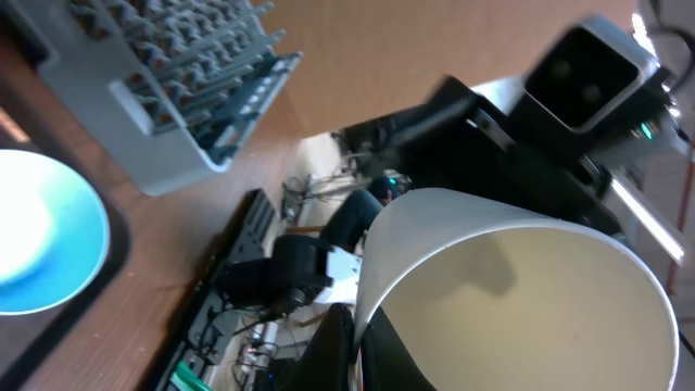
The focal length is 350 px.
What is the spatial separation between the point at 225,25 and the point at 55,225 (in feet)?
1.471

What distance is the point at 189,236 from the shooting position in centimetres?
46.9

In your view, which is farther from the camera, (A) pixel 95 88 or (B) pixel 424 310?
(A) pixel 95 88

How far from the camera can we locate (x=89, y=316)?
32.5cm

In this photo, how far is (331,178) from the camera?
317.8 centimetres

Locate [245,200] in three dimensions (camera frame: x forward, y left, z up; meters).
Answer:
(0.613, 0.182, -0.007)

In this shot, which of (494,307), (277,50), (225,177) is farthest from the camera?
(277,50)

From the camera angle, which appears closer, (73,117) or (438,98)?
(438,98)

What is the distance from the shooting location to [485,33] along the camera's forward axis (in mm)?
770

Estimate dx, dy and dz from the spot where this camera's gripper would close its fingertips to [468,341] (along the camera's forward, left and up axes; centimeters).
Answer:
(3.9, -4.6, -2.2)

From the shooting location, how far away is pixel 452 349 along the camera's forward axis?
0.134 m

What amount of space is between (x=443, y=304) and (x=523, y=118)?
12.4 centimetres

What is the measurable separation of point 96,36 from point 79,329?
0.263 metres

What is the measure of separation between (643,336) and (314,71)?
860 mm

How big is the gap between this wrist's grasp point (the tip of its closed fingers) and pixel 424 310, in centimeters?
5.5

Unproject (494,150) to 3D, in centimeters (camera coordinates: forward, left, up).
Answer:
(21.5, -8.8, 2.8)

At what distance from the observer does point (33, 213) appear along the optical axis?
294 millimetres

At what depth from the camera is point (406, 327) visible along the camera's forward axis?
0.138 m

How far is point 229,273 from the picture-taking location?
0.471 meters

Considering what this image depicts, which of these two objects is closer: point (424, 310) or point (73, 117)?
point (424, 310)

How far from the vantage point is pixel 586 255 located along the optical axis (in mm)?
98

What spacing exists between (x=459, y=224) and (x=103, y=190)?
0.401m

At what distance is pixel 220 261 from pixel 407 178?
35.4cm

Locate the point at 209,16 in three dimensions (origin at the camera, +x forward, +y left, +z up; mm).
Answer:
(587, 238, 301)

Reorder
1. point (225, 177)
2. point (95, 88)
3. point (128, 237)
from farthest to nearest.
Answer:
point (225, 177) → point (128, 237) → point (95, 88)

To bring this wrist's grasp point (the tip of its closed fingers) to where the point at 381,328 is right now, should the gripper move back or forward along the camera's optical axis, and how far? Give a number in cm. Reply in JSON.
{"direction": "back", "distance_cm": 2.2}

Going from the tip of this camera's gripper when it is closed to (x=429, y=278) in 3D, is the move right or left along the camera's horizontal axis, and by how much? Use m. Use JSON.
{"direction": "right", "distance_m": 0.032}
